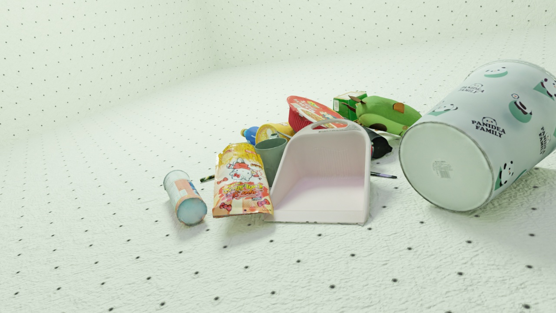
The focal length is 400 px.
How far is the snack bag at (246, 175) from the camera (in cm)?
88.1
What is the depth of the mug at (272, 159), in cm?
102.9
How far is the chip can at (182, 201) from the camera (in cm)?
96.9
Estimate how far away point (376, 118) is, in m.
1.053
